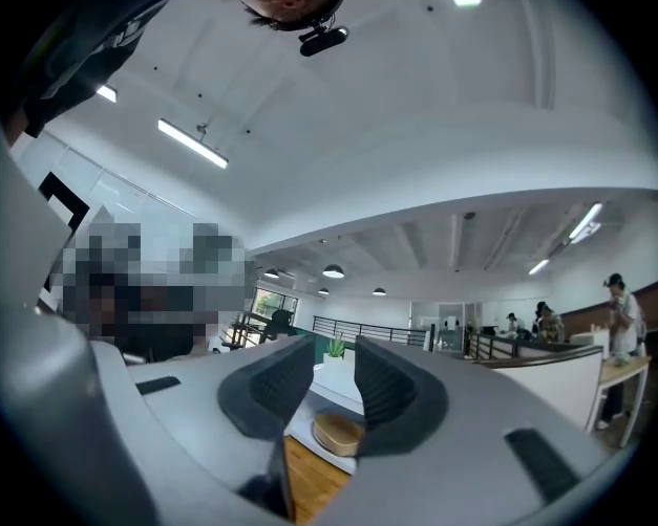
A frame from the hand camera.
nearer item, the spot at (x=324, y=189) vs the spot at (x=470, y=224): spot at (x=324, y=189)
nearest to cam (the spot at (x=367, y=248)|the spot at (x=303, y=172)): spot at (x=303, y=172)
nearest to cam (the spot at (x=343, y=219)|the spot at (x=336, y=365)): spot at (x=336, y=365)
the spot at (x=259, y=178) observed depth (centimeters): 308
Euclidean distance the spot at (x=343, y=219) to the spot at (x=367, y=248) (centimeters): 367
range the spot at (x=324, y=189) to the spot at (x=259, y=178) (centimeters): 192
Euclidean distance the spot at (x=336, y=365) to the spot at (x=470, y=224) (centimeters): 429
